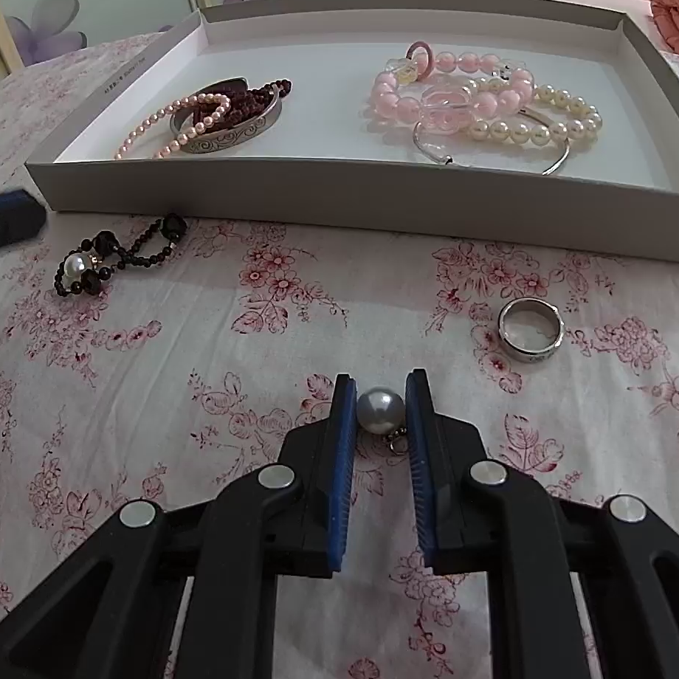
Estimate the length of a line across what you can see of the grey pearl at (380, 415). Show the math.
Actual size ~ 1.3 cm
Endpoints: (380, 387), (380, 436)
Apparent size = 436 - 387 = 49 px
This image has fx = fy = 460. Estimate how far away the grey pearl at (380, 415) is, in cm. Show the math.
Distance from the camera = focal length * actual size / apparent size = 460 * 1.3 / 49 = 12.2 cm
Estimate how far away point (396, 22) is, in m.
0.286
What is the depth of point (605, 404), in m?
0.119
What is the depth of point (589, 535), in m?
0.065
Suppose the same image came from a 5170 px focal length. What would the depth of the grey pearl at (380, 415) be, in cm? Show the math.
Distance from the camera = focal length * actual size / apparent size = 5170 * 1.3 / 49 = 137.2 cm
